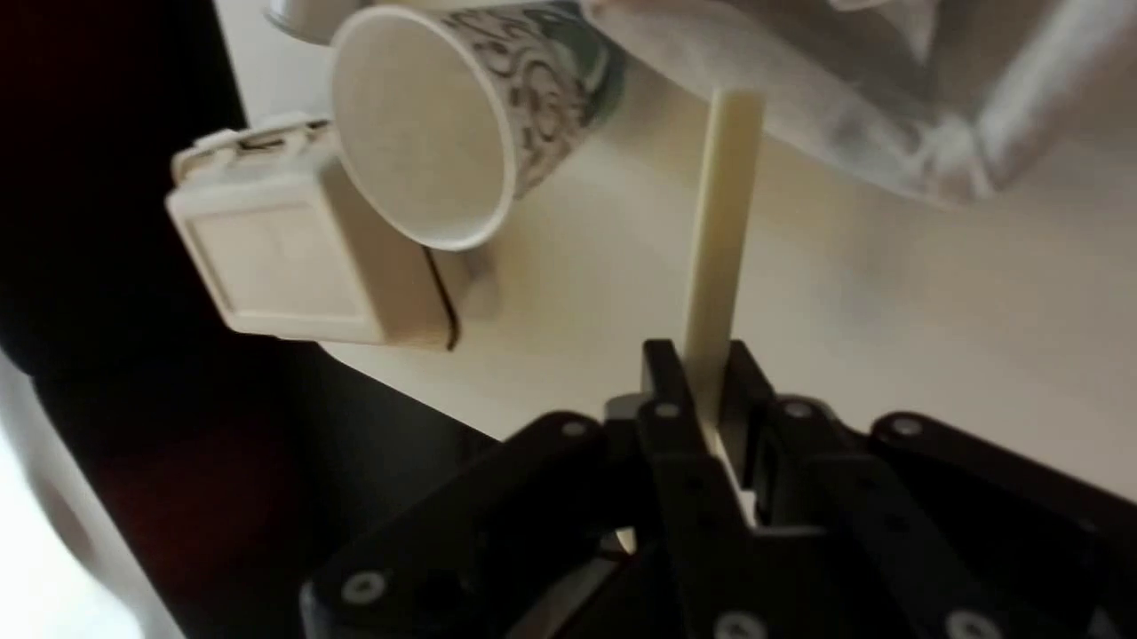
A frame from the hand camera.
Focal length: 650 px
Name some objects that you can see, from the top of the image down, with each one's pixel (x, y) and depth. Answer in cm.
1. clear plastic bag: [940, 101]; 18.1 cm
2. white cup: [443, 122]; 28.7 cm
3. beige plastic box: [277, 232]; 40.3 cm

